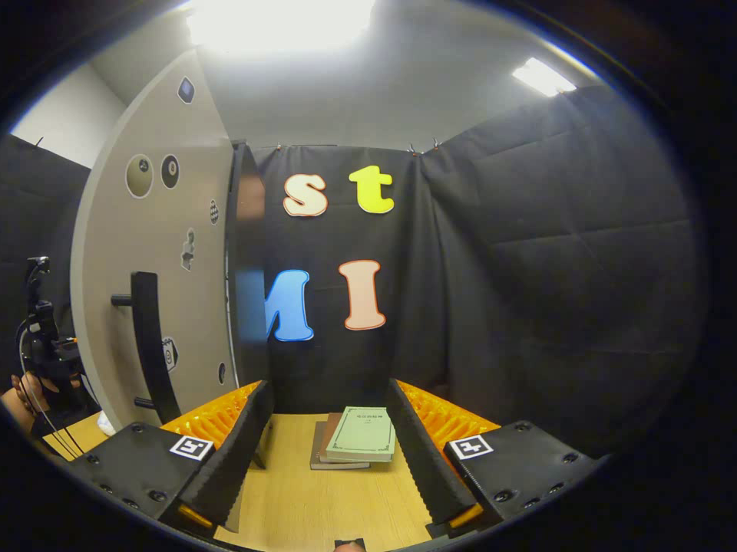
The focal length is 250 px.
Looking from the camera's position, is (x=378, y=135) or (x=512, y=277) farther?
(x=378, y=135)

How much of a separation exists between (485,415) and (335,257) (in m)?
0.894

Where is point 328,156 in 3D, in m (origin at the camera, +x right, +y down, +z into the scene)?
(-0.169, -0.651, 1.029)

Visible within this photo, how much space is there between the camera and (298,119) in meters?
1.027

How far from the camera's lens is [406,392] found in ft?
0.408

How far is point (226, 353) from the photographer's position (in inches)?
14.86

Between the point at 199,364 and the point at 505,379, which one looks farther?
the point at 505,379

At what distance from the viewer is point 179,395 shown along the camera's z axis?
178 millimetres

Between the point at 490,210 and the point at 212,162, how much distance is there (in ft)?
2.809

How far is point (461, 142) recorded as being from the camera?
2.970 ft

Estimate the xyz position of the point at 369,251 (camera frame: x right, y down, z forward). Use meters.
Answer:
(0.006, -0.110, 0.947)

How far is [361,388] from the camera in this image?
84.2 cm

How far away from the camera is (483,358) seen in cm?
76.2

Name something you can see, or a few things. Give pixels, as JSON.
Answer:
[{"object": "desk", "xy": [312, 506]}]

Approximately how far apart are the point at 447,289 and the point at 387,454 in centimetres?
65.6

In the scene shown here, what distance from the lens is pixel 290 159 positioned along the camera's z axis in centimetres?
99.7

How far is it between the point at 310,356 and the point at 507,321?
0.709 meters

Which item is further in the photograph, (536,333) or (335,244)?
(335,244)
